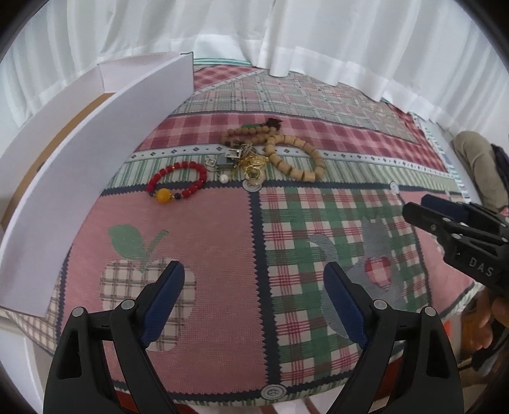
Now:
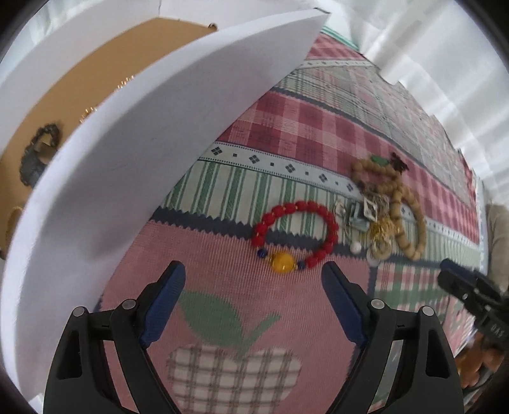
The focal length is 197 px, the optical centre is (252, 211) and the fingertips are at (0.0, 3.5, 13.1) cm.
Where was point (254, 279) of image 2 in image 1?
[150, 211]
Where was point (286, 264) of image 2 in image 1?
[163, 194]
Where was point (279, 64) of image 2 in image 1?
[161, 102]
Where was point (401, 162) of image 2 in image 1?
[277, 121]
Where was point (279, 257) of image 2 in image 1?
[159, 192]
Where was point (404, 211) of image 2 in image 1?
[288, 151]
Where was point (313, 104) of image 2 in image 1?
[196, 114]
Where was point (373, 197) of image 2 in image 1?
[239, 147]
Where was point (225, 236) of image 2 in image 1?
[134, 192]
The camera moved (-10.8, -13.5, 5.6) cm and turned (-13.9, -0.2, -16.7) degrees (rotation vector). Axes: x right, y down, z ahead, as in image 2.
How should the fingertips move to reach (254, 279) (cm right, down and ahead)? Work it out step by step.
Same point in image 1: (150, 211)
Lens distortion: large, but it has little effect on this depth
Corrected for the turn = (150, 211) rotated by (13.9, 0.2, 16.7) degrees = (158, 132)
Parallax in y = 132 - 279 = -147 px
Pixels from centre = 132 - 211 = -79 px
Depth = (focal length × move down - pixels from centre × move ahead) / parallax = (197 × (-13.5) - (-79) × 5.6) / (-147) = (-2659.5 - (-442.4)) / (-147) = -2217.1 / (-147) = 15.1 cm
Right of the camera ≈ 0.2 cm
Down from the camera ≈ 5.5 cm
From the fingertips = (right, down, depth) - fingertips = (0.2, 5.5, 15.1) - (0.0, 3.5, 13.1) = (0.2, 2.0, 2.0) cm
Would the fingertips close on that exact spot? no
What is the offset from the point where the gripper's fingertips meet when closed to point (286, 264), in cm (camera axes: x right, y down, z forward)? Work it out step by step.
Same point in image 1: (163, 194)
Lens distortion: small
Corrected for the turn = (163, 194) rotated by (13.9, 0.2, 16.7) degrees = (174, 117)
Parallax in y = 117 - 264 = -147 px
Pixels from centre = 117 - 211 = -94 px
Depth = (focal length × move down - pixels from centre × move ahead) / parallax = (197 × (-13.5) - (-94) × 5.6) / (-147) = (-2659.5 - (-526.4)) / (-147) = -2133.1 / (-147) = 14.5 cm
Right of the camera ≈ 2.6 cm
Down from the camera ≈ 4.1 cm
From the fingertips = (right, down, depth) - fingertips = (2.6, 4.1, 14.5) - (0.0, 3.5, 13.1) = (2.6, 0.6, 1.4) cm
Would the fingertips close on that exact spot? maybe
